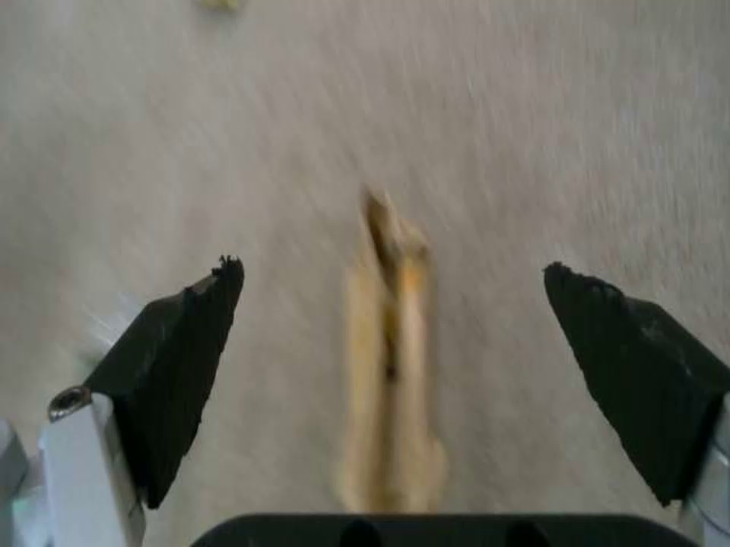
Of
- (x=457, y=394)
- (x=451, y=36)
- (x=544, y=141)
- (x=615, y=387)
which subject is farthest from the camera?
(x=451, y=36)

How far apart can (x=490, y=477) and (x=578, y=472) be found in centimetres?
6.8

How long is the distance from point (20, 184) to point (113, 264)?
25.8 cm

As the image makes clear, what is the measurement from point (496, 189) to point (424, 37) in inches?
8.19

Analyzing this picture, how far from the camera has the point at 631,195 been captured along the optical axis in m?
0.362

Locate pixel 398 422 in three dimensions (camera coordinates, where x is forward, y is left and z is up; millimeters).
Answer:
(335, -30, -101)

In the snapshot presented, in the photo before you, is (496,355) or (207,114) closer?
(496,355)

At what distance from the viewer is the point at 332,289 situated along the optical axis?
15.73 inches

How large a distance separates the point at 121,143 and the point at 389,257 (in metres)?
0.458

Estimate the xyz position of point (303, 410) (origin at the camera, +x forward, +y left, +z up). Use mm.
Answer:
(361, 60, -100)

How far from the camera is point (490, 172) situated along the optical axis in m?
0.405

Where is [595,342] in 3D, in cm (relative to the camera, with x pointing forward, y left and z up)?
(9.8, -6.1, -1.4)

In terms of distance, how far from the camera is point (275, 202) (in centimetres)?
45.9

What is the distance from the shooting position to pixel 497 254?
1.220 ft

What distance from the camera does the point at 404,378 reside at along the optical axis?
0.349 metres

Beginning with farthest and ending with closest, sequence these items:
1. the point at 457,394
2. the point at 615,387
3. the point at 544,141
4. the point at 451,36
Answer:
the point at 451,36
the point at 544,141
the point at 457,394
the point at 615,387

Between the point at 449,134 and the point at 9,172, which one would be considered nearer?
the point at 449,134

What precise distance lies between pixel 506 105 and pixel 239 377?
376 mm

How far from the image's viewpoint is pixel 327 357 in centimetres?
37.4

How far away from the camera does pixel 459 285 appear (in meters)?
0.371

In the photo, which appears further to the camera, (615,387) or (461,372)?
(461,372)

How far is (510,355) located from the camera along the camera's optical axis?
33.7 cm

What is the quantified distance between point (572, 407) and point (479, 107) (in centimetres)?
26.8
